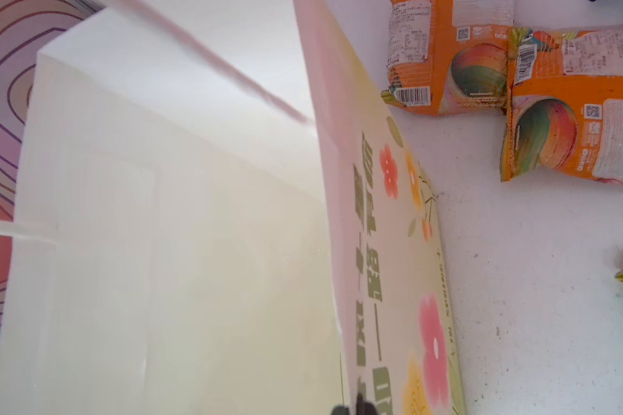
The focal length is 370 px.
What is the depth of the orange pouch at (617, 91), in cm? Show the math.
Physical size ≈ 11.9 cm
Edges: (611, 182), (622, 28)
Size in the image = sqrt((622 - 611)^2 + (182 - 28)^2) = 154 px
Depth = focal length * physical size / size in the image = 370 * 11.9 / 154 = 28.6 cm
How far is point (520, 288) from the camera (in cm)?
30.6
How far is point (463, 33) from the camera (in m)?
0.34
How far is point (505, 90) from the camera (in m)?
0.33
